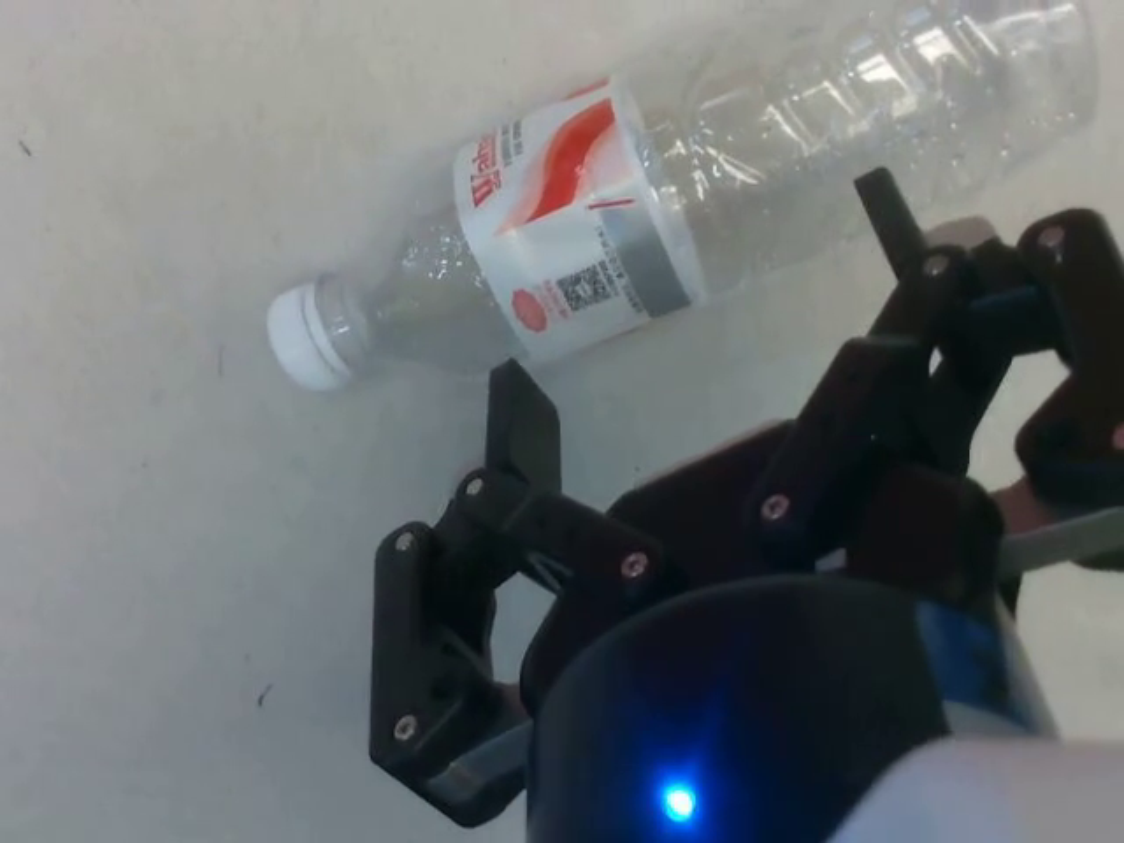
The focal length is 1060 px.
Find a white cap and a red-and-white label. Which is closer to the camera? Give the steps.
White cap: at (309, 360), depth ≈ 30.8 cm
Red-and-white label: at (564, 237), depth ≈ 26.8 cm
Comparison: 26.8 < 30.8
Closer: red-and-white label
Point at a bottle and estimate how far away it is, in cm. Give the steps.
Location: (699, 167)
Edges: (631, 65), (725, 290)
Apparent size = √((725 − 631)² + (290 − 65)²) = 244 px
Actual size ≈ 6.5 cm
Distance = focal length × actual size ÷ apparent size = 1060 × 6.5 ÷ 244 = 28.2 cm
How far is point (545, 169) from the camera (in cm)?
26.7
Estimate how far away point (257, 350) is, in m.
0.358
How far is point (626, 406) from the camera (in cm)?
37.5
